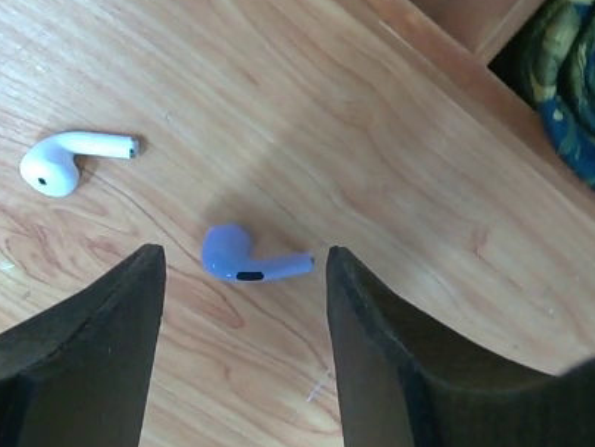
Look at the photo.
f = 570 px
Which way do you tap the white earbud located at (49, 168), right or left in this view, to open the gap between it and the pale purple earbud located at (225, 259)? Left
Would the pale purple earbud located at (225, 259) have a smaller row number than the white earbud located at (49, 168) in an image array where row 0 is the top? No
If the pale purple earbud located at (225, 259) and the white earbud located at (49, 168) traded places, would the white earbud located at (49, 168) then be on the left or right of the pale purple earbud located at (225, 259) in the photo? Right
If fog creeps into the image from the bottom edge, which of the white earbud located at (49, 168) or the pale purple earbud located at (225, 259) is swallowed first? The pale purple earbud
